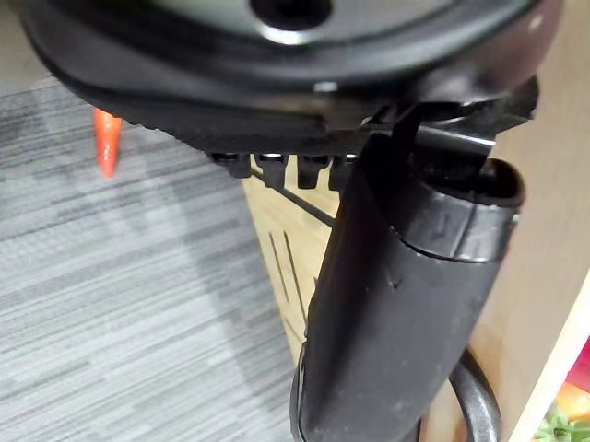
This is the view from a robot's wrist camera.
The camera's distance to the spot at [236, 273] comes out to 80 cm.
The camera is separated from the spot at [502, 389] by 13 cm.
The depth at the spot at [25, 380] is 69 cm.
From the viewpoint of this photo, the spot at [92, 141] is 53 cm away.
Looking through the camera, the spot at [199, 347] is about 87 cm away.
